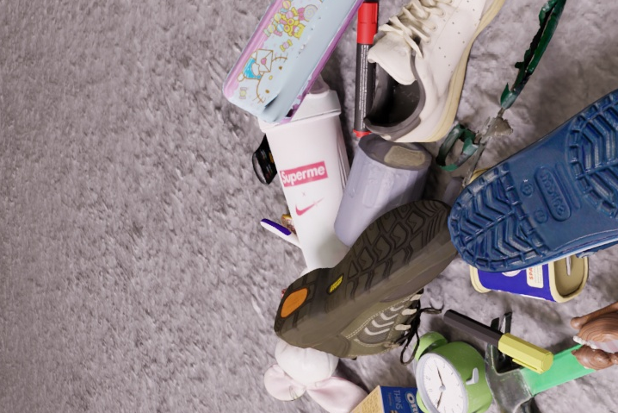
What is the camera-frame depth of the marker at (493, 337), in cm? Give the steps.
Edges: (442, 318), (551, 365)
Physical size across the line of sight ~ 11.2 cm
Size in pixels = sqrt((551 - 442)**2 + (365 - 318)**2) = 119 px
Focal length ~ 790 px
Depth = focal length * physical size / size in pixels = 790 * 11.2 / 119 = 74.4 cm
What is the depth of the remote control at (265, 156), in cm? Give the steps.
Edges: (264, 134), (268, 184)
Physical size across the line of sight ~ 6.0 cm
Size in pixels = sqrt((268 - 264)**2 + (184 - 134)**2) = 50 px
Depth = focal length * physical size / size in pixels = 790 * 6.0 / 50 = 94.8 cm
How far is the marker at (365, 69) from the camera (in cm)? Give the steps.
Edges: (368, 0), (362, 136)
Physical size across the line of sight ~ 14.9 cm
Size in pixels = sqrt((368 - 362)**2 + (136 - 0)**2) = 136 px
Depth = focal length * physical size / size in pixels = 790 * 14.9 / 136 = 86.6 cm
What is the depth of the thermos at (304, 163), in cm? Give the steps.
Edges: (320, 77), (320, 268)
Physical size across the line of sight ~ 21.7 cm
Size in pixels = 268 - 77 = 191 px
Depth = focal length * physical size / size in pixels = 790 * 21.7 / 191 = 89.8 cm
